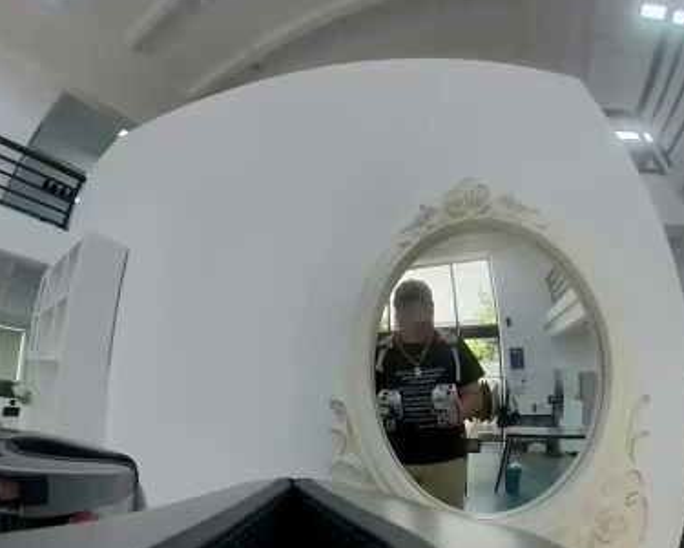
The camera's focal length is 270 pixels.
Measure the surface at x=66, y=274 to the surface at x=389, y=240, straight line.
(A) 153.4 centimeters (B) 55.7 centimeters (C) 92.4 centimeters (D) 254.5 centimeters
A
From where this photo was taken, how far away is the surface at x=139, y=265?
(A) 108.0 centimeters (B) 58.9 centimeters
A
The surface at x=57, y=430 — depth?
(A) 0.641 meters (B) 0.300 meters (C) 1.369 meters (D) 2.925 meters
A
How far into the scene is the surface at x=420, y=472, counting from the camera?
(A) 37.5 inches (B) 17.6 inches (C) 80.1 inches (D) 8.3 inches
B
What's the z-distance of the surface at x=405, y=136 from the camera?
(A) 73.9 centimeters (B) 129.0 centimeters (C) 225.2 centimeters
A
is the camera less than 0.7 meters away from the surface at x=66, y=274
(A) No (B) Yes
A
